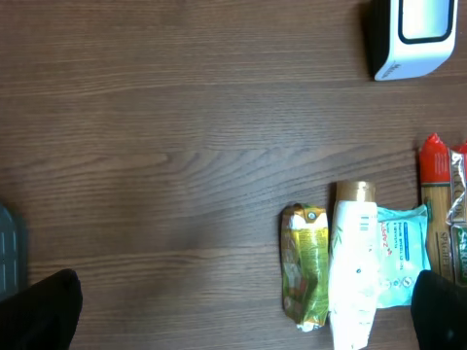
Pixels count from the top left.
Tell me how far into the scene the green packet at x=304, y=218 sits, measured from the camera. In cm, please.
36.2

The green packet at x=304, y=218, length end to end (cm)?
14.3

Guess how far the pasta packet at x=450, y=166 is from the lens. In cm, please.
40.3

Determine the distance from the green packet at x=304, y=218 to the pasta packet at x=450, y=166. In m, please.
0.210

